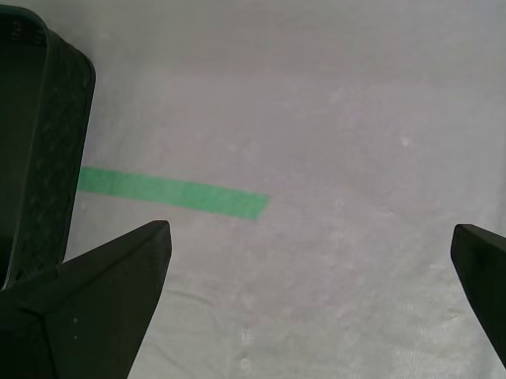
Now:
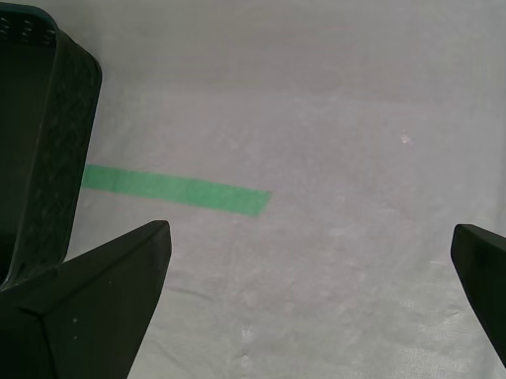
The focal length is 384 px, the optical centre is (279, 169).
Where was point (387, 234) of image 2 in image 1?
[387, 237]
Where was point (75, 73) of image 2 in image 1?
[68, 75]
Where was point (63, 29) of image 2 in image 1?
[54, 28]
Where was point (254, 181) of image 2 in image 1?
[252, 184]
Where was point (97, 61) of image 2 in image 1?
[89, 60]
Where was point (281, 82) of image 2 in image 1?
[279, 82]
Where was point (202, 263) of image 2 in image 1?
[200, 266]
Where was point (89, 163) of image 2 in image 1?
[84, 165]
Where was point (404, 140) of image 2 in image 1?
[405, 142]
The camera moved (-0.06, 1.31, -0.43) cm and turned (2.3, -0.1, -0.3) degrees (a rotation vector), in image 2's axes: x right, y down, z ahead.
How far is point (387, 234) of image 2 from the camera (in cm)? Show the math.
In image 1: (387, 237)
Lens distortion: small
Without the rotation = (387, 237) rotated by (-2.3, 0.1, 0.3) degrees = (388, 254)
Parallax in y = 254 - 234 = 20 px
Pixels from centre = 254 - 169 = 85 px
Depth = (focal length * move down - pixels from centre * move ahead) / parallax = (384 * 1.31 - 85 * (-0.43)) / 20 = (503.04 - (-36.55)) / 20 = 539.59 / 20 = 27.0 cm
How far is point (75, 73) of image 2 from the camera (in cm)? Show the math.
In image 1: (68, 75)
Lens distortion: small
Without the rotation = (68, 75) rotated by (-2.3, 0.1, 0.3) degrees = (71, 90)
Parallax in y = 90 - 73 = 17 px
Pixels from centre = 90 - 169 = -79 px
Depth = (focal length * move down - pixels from centre * move ahead) / parallax = (384 * 1.31 - (-79) * (-0.43)) / 17 = (503.04 - 33.97) / 17 = 469.07 / 17 = 27.6 cm
